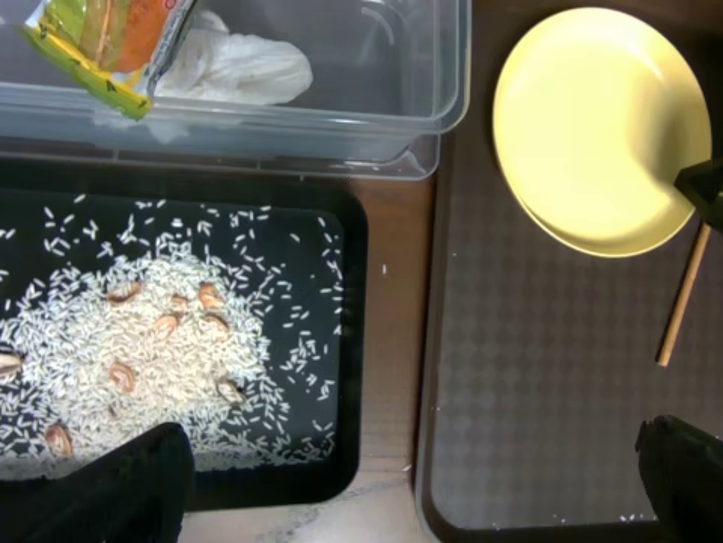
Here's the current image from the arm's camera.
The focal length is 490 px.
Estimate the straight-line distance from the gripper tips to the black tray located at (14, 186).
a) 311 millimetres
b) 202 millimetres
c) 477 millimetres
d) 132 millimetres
a)

